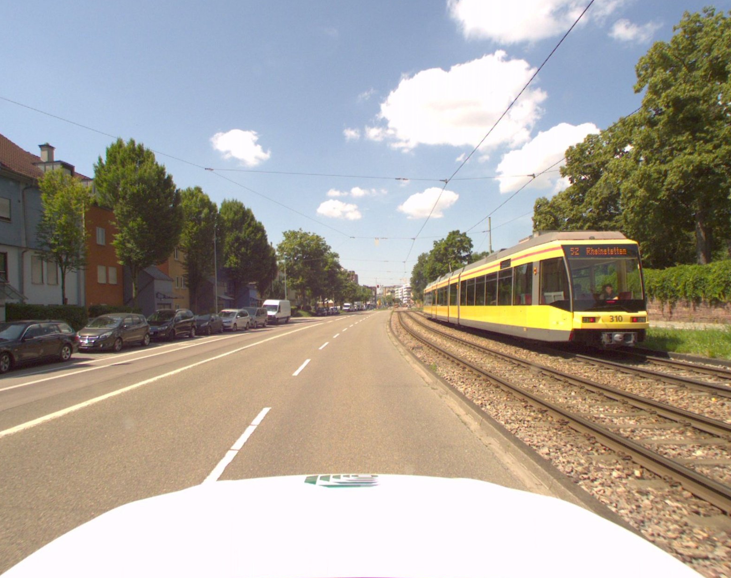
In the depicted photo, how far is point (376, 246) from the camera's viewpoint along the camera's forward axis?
3045 cm

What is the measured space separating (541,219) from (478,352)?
27.0m

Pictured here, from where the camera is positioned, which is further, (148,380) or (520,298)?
(520,298)

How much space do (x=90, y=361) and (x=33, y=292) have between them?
492 inches

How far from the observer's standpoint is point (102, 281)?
31128mm

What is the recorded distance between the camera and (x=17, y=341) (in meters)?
13.3

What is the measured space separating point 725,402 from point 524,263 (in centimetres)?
791

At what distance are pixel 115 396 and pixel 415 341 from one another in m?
13.3

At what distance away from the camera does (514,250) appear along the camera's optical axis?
1608cm

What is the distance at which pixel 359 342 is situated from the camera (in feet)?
61.2

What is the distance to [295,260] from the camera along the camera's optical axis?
7793cm

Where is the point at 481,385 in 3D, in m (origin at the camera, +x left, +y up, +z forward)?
(-2.17, -1.81, 8.72)

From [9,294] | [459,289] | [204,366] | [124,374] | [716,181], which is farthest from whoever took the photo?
[716,181]

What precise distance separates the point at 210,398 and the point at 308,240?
71.2 m

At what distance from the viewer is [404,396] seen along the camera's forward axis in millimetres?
7527

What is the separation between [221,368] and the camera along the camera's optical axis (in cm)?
1100

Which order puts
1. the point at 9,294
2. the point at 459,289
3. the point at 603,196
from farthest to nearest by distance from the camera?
the point at 603,196 > the point at 459,289 > the point at 9,294

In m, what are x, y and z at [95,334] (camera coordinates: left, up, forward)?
(11.21, -1.87, 17.91)

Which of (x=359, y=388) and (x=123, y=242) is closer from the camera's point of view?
(x=359, y=388)

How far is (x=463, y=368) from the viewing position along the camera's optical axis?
10866 millimetres

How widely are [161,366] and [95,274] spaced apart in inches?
899

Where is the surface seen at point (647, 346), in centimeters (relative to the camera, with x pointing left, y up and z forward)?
(-768, -158, 1299)

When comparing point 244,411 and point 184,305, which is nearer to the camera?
point 244,411
